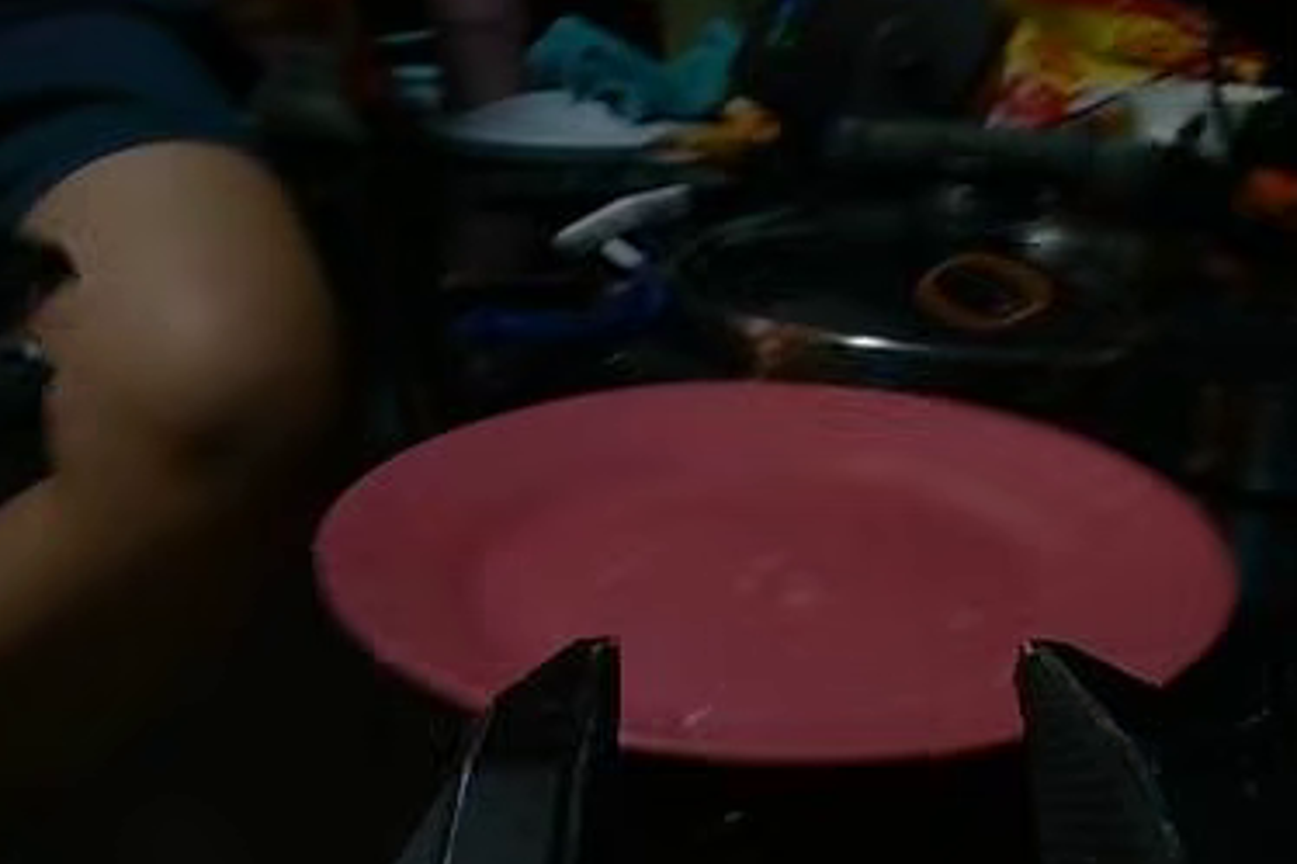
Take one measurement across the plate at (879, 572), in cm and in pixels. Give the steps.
Actual size ~ 20.3 cm
Edges: (320, 572), (1236, 572)
Apparent size = 1236 - 320 = 916 px
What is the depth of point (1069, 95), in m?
0.78
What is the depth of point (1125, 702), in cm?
9.4
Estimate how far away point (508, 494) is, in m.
0.38
